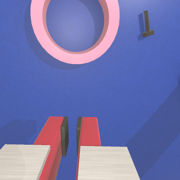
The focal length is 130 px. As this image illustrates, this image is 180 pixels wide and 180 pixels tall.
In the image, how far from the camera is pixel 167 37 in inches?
7.79

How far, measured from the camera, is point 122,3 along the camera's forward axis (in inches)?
6.78

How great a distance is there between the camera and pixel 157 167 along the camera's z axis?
312 millimetres

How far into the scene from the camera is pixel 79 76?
0.661 feet

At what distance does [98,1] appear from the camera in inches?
6.57

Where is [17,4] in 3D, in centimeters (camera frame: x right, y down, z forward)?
(-8.7, -10.3, 15.5)

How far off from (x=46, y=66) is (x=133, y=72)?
0.437ft

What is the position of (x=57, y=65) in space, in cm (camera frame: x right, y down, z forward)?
(-4.7, -3.6, 19.0)

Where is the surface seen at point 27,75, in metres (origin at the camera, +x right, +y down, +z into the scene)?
(-0.092, -0.021, 0.189)

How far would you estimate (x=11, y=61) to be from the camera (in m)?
0.18

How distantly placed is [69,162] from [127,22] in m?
0.27

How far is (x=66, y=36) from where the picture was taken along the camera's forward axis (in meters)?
0.18

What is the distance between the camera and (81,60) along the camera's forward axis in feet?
0.55

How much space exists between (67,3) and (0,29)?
0.297 feet

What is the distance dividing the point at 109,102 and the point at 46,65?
0.12 metres

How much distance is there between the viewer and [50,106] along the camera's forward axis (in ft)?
0.70
